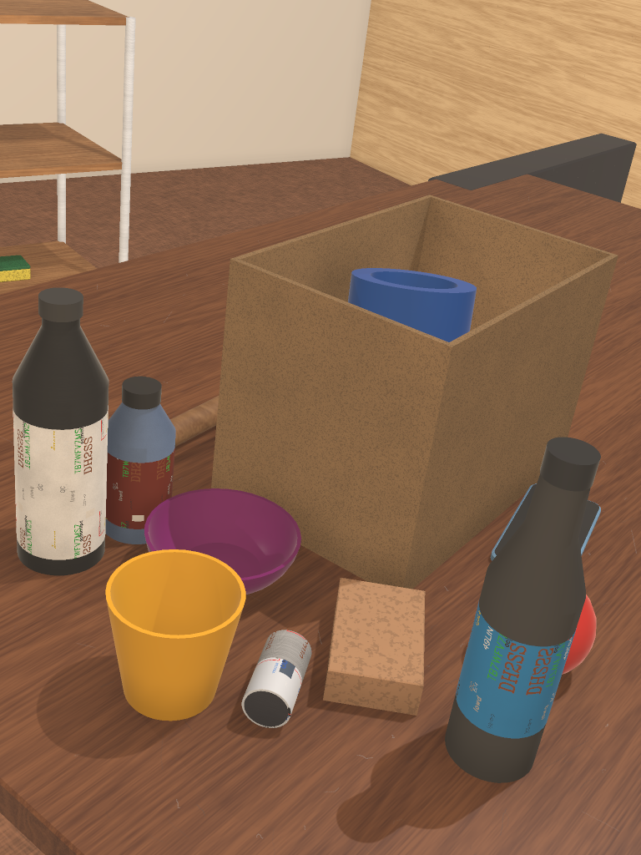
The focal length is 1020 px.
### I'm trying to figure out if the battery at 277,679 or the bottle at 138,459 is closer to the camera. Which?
battery

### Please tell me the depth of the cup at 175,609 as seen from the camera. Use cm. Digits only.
70.3

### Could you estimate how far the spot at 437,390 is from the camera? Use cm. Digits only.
71.7

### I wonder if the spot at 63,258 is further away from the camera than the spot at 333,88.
No.

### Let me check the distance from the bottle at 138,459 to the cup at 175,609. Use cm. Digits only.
13.6

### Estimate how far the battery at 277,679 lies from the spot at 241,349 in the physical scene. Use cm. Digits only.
27.4

